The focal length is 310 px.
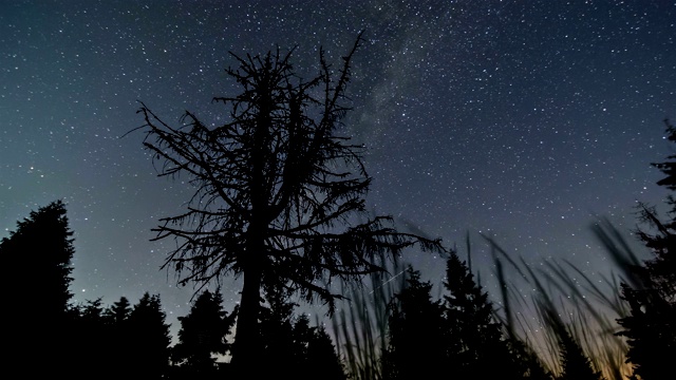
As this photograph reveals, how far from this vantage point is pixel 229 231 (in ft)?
16.4

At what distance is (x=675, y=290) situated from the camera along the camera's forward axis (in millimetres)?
15938

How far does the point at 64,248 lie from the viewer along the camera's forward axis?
54.8 feet

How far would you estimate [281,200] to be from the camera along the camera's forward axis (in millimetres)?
5305

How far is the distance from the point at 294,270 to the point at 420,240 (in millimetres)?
2200

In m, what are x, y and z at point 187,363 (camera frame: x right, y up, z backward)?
(-10.83, -12.51, -22.20)

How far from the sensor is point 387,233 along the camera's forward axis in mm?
5137

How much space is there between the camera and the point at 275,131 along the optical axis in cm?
550

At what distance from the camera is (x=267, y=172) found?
5359mm

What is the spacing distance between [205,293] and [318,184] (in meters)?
23.6

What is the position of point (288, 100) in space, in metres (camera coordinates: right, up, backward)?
(-0.84, 1.52, -5.25)

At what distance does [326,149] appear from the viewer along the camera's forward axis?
588 centimetres

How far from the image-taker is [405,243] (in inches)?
205

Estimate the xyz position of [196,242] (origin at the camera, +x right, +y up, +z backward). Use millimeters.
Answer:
(-2152, -798, -4707)

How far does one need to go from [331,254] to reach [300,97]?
9.03 ft
